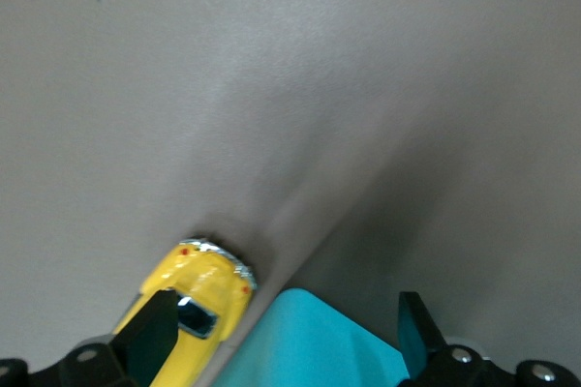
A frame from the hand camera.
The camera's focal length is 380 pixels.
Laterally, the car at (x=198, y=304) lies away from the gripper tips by 0.041 m to the left.
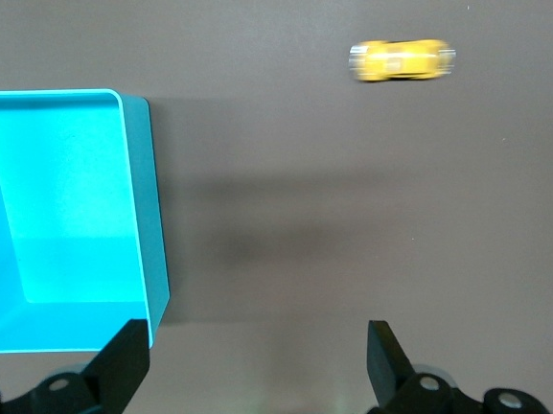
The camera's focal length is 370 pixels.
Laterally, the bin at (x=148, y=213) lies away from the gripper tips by 0.159 m to the left.
